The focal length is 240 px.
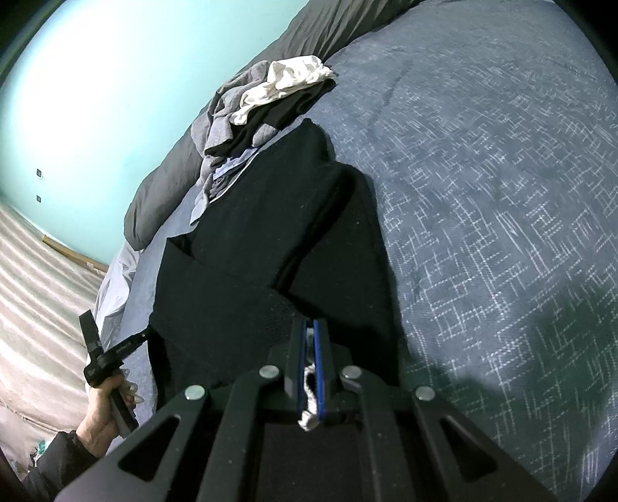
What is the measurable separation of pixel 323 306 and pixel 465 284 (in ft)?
0.32

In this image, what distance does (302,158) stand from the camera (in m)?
0.26

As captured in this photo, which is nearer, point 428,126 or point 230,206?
point 428,126

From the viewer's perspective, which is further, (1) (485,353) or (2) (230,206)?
(2) (230,206)

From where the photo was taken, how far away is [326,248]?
19.1 cm

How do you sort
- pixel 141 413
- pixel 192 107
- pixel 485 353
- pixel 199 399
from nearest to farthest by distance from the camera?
pixel 199 399 → pixel 485 353 → pixel 141 413 → pixel 192 107

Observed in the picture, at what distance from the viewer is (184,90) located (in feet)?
2.56

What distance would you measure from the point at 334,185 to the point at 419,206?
0.251 feet

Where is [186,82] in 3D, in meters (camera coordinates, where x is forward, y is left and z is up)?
(0.754, 0.569, 0.851)

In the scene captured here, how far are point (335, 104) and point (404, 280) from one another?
338 millimetres

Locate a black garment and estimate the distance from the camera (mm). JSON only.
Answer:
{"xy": [270, 247], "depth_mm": 226}

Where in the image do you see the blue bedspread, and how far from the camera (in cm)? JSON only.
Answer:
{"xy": [502, 193], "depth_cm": 10.9}

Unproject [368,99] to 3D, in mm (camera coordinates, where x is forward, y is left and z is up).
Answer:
(271, -84, 234)

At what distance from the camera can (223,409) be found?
64mm

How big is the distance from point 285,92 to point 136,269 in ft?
3.91

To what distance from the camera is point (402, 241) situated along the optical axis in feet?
0.50

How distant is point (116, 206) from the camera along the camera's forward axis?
1164 millimetres

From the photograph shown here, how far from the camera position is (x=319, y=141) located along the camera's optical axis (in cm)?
26.8

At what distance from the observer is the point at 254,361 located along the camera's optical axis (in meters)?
0.18
